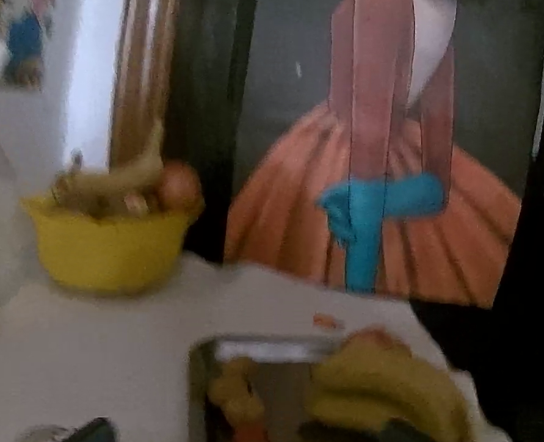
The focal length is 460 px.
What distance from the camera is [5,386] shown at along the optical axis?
296 millimetres

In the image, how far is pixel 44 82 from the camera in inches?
20.23

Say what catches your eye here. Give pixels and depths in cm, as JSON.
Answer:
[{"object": "yellow bowl", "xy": [110, 253], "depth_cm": 44.9}]

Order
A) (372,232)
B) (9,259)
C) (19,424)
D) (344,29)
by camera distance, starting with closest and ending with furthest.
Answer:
(19,424)
(9,259)
(344,29)
(372,232)

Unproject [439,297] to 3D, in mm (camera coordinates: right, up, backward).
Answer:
(358, -151, -917)

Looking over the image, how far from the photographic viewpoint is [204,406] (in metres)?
0.303

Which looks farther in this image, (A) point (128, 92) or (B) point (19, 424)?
(A) point (128, 92)

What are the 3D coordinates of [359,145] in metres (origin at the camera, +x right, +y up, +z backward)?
(0.165, 0.146, -0.848)

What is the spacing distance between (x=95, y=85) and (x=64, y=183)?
15.3cm

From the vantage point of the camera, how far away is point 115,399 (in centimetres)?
31.0

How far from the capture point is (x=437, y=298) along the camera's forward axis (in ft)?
3.007

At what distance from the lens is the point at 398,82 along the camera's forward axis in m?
0.824

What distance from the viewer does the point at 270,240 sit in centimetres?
88.2

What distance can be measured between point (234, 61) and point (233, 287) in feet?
1.480

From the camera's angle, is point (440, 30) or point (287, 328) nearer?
point (287, 328)

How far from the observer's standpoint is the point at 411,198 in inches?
34.30

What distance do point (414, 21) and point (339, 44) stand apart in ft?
0.525

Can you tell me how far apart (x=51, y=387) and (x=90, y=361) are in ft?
0.164
